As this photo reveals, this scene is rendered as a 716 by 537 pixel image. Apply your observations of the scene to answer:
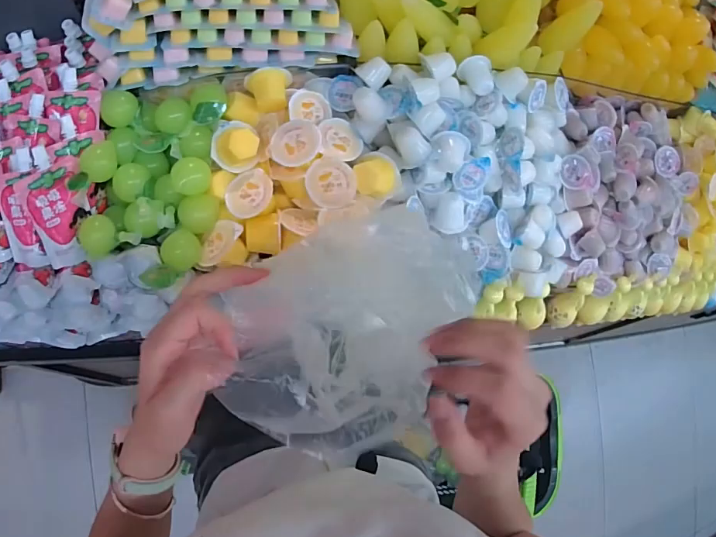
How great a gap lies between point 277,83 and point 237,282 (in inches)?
12.14

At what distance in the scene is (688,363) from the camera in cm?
176.2

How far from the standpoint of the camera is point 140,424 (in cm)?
27.2

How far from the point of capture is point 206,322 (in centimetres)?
27.4

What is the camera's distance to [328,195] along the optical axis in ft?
1.700

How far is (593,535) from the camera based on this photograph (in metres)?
1.438

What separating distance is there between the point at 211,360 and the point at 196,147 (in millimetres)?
321

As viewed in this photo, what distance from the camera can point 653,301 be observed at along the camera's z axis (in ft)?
2.418

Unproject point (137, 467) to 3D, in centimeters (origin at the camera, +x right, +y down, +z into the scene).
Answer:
(-15.1, 14.2, 28.7)

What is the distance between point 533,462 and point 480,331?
0.439 m

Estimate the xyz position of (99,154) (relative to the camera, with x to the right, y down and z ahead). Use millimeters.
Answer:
(-273, -129, 449)

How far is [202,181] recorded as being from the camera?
1.602 feet

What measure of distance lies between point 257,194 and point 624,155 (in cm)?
53.6

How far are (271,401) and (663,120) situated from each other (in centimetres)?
76.0

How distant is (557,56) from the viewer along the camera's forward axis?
55.2cm

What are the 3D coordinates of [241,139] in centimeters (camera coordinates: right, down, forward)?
(-12.2, -14.2, 49.3)

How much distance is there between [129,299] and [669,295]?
0.872m

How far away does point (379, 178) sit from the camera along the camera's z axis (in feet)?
1.711

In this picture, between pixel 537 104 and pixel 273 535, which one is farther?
pixel 537 104
